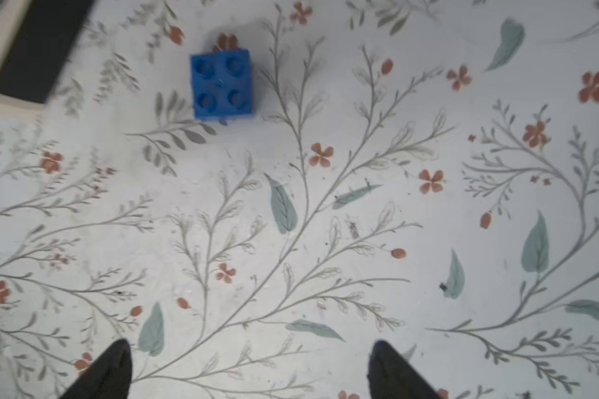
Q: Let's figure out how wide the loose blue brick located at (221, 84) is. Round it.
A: It's about 3 cm across.
